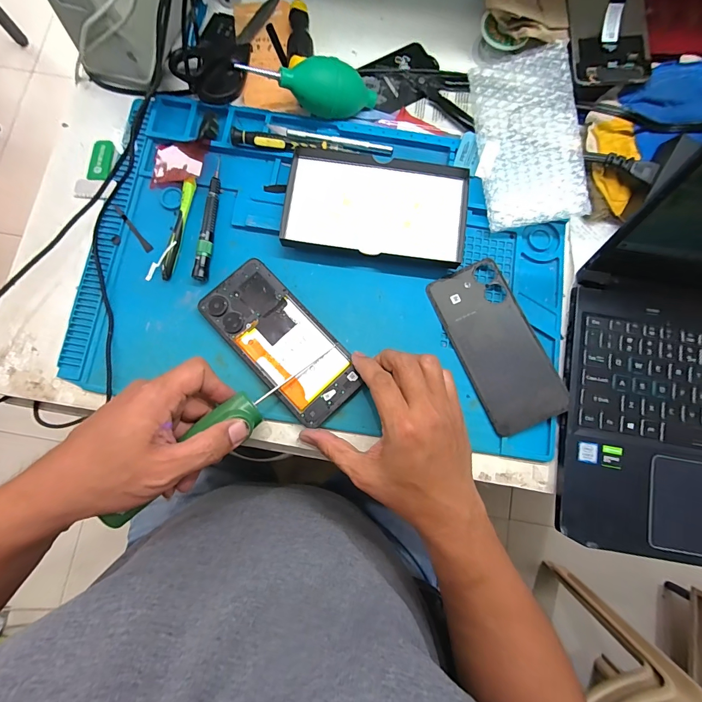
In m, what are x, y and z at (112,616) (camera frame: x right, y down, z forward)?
(-0.146, 0.163, 0.214)

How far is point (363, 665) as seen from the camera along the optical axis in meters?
0.21

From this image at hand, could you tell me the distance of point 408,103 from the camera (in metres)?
0.39

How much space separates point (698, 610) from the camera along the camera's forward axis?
2.898ft

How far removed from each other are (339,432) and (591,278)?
0.28m

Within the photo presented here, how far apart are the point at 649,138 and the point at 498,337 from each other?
261 millimetres

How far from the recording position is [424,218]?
0.36m

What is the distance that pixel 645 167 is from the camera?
0.34m

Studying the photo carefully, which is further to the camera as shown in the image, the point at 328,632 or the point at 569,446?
the point at 569,446

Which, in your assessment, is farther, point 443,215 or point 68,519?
point 443,215

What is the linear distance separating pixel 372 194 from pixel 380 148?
0.184 ft

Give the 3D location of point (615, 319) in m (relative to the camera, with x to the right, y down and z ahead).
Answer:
(0.256, -0.030, 0.339)

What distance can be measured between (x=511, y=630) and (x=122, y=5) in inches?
25.35

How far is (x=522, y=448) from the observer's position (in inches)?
13.04

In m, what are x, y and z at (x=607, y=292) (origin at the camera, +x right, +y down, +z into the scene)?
(0.249, -0.057, 0.339)

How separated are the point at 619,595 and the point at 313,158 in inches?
55.76

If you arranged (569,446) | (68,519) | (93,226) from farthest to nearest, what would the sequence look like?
(93,226) → (569,446) → (68,519)

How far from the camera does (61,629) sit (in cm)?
20.9

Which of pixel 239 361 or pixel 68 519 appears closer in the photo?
pixel 68 519

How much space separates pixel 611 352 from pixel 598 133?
0.23 m

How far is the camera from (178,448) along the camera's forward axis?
249 millimetres

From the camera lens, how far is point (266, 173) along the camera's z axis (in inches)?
14.62

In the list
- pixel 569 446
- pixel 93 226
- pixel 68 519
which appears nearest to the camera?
pixel 68 519
